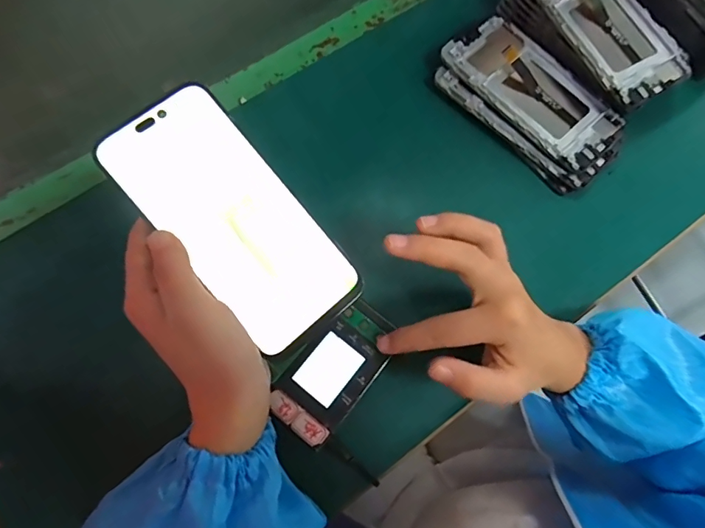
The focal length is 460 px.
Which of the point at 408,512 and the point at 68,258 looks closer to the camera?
the point at 68,258

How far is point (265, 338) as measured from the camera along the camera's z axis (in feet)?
0.855

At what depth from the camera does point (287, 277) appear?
26.9cm

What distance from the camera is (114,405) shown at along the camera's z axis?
14.26 inches

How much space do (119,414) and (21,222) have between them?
0.564 feet

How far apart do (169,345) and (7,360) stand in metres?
0.182

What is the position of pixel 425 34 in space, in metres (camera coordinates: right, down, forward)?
(0.064, -0.202, 0.405)

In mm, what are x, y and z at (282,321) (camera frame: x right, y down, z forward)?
(-40, 33, 265)

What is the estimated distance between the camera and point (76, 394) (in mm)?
348

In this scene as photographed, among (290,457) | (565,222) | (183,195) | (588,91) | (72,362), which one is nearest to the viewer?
(183,195)

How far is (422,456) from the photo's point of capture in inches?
20.42

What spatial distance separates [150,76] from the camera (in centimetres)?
52.3

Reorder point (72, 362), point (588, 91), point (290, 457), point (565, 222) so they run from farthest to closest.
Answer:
point (565, 222) → point (588, 91) → point (72, 362) → point (290, 457)

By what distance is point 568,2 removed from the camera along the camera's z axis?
15.49 inches

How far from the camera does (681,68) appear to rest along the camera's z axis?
0.382m

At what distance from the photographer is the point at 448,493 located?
1.520 feet

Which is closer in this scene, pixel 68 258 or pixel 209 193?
pixel 209 193

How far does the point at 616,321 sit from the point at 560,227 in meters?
0.147

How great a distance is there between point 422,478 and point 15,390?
377 mm

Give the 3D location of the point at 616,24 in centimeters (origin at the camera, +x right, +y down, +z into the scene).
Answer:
(22.4, -20.4, 39.2)

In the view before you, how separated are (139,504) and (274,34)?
1.601 feet

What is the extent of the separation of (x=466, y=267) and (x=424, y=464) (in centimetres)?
32.8

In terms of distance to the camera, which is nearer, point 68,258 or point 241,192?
point 241,192
